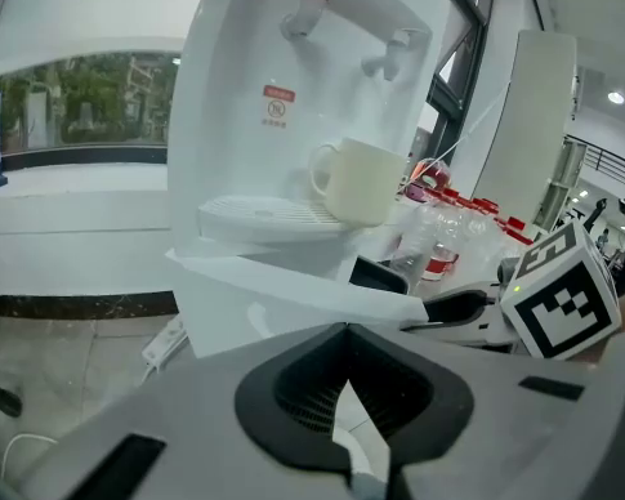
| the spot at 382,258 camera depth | 0.864 m |
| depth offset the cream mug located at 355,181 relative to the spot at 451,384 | 0.145 m |
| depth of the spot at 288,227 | 0.204 m |
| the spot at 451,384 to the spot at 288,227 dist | 0.184 m |
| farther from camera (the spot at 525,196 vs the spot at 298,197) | the spot at 525,196 |
